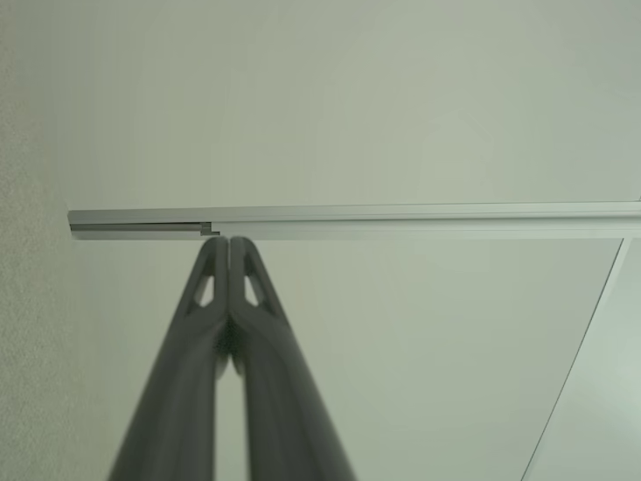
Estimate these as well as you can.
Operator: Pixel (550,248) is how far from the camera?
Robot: 90.4 centimeters
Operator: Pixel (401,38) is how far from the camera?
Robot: 66.0 centimeters
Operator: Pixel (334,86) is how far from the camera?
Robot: 67.1 centimeters
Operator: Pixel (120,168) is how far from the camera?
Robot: 65.9 centimeters
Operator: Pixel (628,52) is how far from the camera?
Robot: 74.9 centimeters
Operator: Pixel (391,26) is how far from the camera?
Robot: 64.9 centimeters
